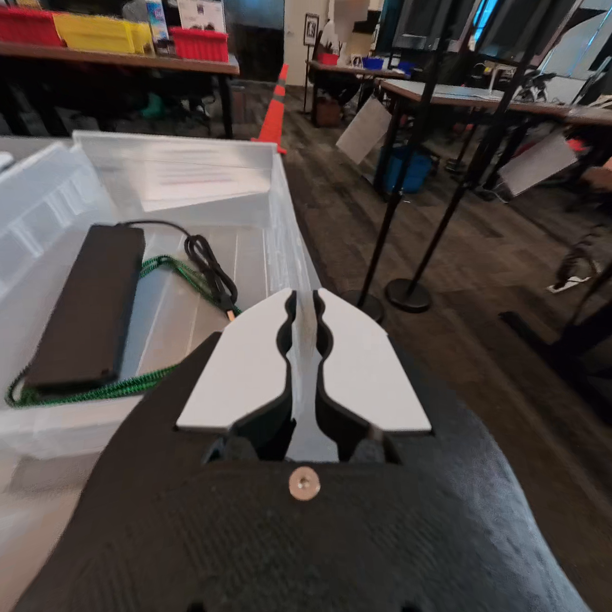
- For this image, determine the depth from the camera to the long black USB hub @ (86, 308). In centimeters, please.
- The long black USB hub @ (86, 308) sits 20.4 cm from the camera.
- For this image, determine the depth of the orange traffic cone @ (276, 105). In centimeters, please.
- The orange traffic cone @ (276, 105) sits 252.1 cm from the camera.
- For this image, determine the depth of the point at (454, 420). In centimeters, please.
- The point at (454, 420) sits 6.7 cm from the camera.
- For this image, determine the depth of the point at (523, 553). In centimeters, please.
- The point at (523, 553) sits 4.5 cm from the camera.
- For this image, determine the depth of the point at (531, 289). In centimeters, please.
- The point at (531, 289) sits 150.0 cm from the camera.
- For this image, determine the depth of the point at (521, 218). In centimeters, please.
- The point at (521, 218) sits 218.8 cm from the camera.
